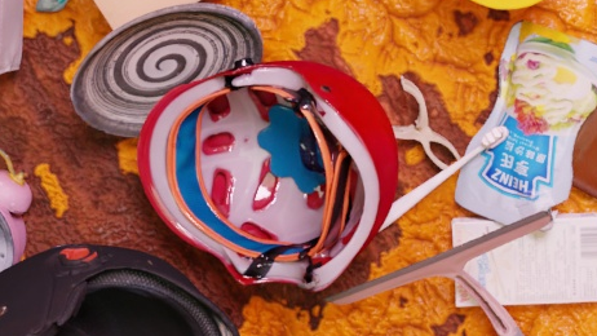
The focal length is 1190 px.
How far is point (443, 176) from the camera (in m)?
1.12
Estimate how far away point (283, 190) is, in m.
1.01
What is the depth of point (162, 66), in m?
1.06
